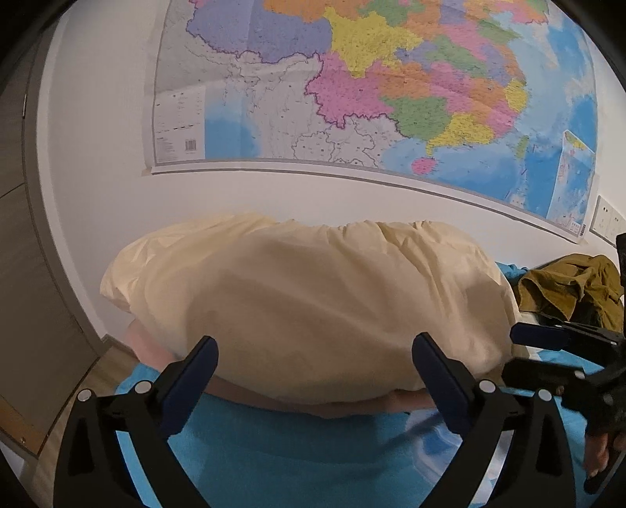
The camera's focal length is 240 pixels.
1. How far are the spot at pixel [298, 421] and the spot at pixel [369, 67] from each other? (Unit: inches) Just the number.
16.9
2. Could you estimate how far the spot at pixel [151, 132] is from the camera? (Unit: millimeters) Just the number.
347
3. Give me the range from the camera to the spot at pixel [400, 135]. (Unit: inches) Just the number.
12.2
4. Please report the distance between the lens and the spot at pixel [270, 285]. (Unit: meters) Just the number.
0.165
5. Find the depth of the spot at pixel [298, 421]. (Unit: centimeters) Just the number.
16.1
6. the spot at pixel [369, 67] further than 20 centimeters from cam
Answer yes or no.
Yes
